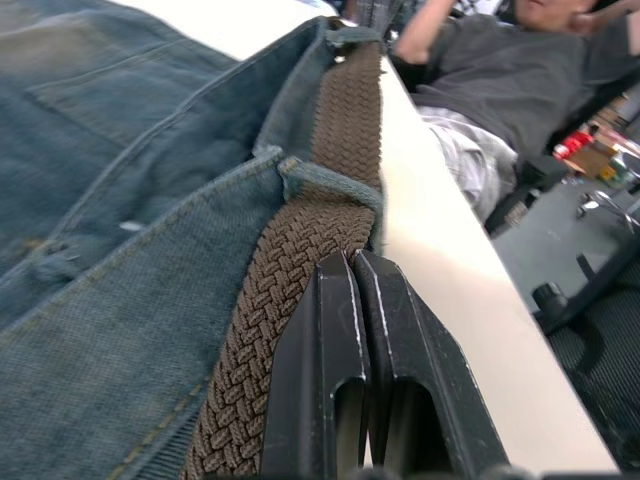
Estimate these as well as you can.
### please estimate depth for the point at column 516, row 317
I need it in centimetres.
23.1 cm, roughly.

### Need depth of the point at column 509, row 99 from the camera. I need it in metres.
It's 0.993 m away.

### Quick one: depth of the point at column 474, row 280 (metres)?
0.242 m from the camera.

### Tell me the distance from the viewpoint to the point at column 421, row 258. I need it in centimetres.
Roughly 23.9 cm from the viewpoint.

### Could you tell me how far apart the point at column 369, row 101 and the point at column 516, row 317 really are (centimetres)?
roughly 16.0 cm

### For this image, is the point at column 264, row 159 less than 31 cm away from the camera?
yes

